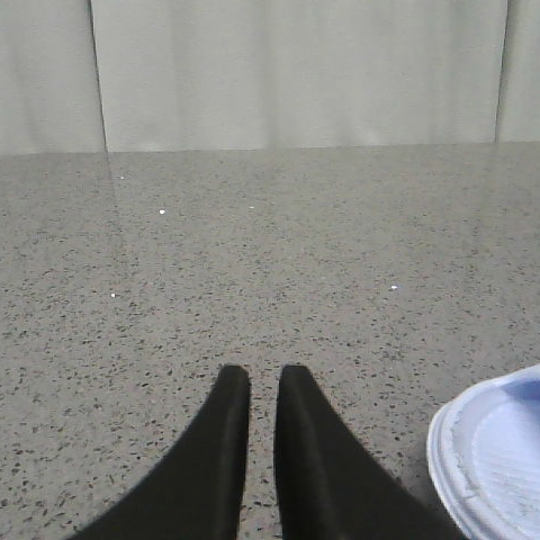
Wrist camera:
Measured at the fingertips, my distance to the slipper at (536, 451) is 5 inches.
